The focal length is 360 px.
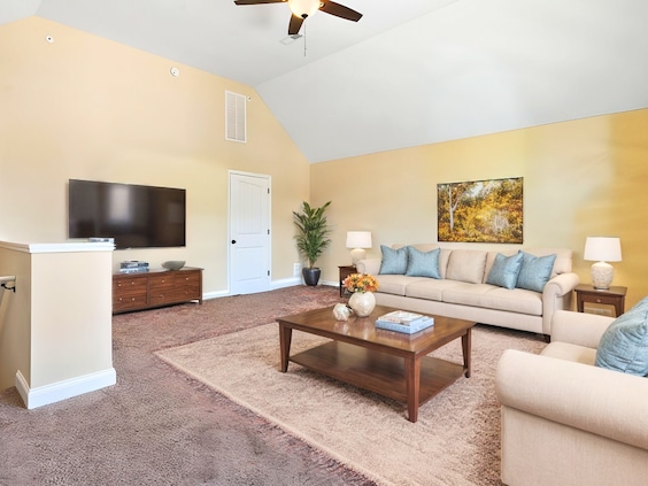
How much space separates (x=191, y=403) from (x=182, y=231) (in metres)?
3.68

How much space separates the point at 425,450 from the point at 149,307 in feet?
14.0

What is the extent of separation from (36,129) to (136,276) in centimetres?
211

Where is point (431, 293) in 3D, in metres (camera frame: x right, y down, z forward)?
(1.33, 0.62, 4.46)

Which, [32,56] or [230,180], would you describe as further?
[230,180]

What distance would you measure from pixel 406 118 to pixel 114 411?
515cm

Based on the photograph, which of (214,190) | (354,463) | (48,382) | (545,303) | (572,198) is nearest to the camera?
(354,463)

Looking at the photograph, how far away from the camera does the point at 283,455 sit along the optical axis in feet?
6.02

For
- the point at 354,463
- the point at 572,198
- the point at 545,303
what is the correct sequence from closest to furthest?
1. the point at 354,463
2. the point at 545,303
3. the point at 572,198

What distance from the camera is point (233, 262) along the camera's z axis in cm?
627

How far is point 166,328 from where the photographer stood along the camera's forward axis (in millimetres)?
4138

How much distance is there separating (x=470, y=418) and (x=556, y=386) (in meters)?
0.97

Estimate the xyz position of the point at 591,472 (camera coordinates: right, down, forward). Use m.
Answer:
(1.00, 0.86, 1.36)

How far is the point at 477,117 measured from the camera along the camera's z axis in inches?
196

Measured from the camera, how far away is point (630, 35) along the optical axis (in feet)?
11.5

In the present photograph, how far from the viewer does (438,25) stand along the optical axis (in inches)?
163

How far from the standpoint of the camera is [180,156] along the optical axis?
561 centimetres

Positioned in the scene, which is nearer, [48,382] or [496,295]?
[48,382]

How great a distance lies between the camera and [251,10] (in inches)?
159

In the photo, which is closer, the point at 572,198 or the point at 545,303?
the point at 545,303

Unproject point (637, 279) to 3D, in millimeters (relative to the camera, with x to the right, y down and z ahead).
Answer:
(3527, 414, 4107)

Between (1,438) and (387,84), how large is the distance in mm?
5378

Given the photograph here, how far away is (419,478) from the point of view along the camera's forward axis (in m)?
1.67
